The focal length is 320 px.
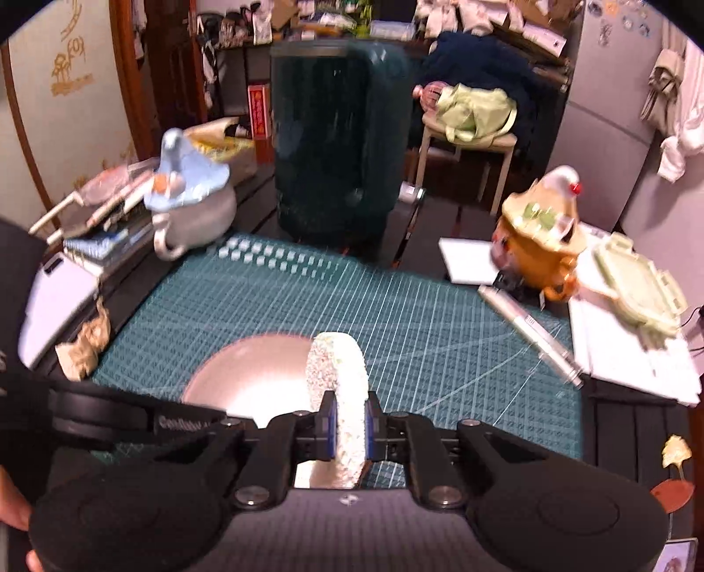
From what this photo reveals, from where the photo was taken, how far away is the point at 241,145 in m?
0.436

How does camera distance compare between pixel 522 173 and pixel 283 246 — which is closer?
pixel 283 246

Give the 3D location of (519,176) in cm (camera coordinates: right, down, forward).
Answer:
(87.5, -75.1, 139.4)

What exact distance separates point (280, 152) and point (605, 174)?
5.422 ft

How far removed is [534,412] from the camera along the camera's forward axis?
239 millimetres

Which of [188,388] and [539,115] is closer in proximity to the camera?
[188,388]

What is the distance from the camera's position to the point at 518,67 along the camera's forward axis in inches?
31.79

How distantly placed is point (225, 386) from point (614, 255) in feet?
1.669

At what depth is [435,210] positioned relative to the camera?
1.438ft

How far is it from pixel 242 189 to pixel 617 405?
565 mm

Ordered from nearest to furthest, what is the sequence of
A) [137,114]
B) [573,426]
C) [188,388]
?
[188,388]
[573,426]
[137,114]

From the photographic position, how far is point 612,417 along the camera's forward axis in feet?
0.758

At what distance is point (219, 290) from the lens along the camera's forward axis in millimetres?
318

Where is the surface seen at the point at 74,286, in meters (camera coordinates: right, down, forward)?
(-0.350, -0.047, 0.307)

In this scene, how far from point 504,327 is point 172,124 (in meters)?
2.908

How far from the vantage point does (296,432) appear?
0.289 ft

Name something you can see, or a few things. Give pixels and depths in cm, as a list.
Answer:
- dark green kettle (337, 145): 28.2 cm

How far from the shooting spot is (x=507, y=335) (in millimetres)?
291
